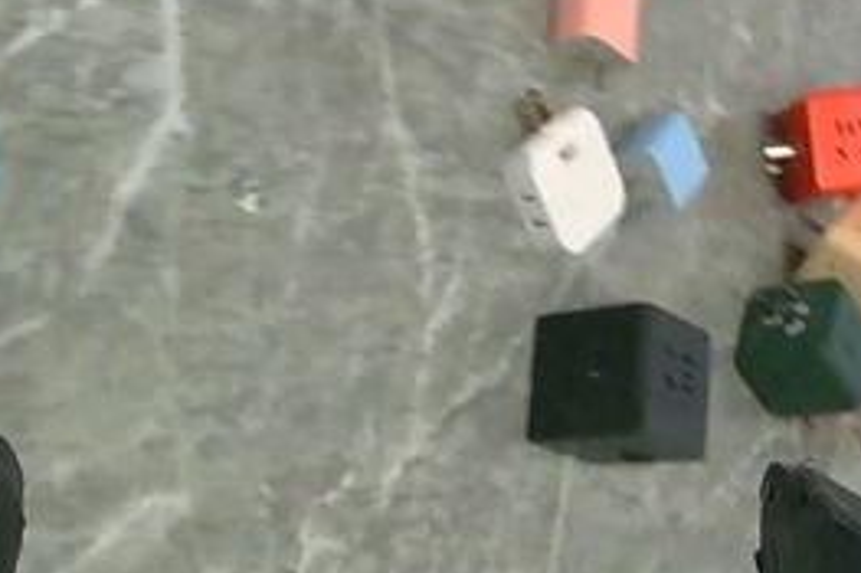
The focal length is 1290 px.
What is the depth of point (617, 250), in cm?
64.0
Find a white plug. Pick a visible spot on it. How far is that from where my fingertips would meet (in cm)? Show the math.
Where the fingertips would meet: at (386, 485), depth ~ 14.9 cm
White plug: at (561, 168), depth ~ 58.3 cm
Ahead = object depth - fingertip depth = 58.3 - 14.9 = 43.4 cm
Right of the fingertips ~ 6.2 cm
Down from the fingertips ~ -9.2 cm
Total distance = sqrt(ahead**2 + right**2 + down**2) = sqrt(43.4**2 + 6.2**2 + (-9.2)**2) = 44.8 cm
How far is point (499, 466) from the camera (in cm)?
55.3
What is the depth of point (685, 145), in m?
0.65
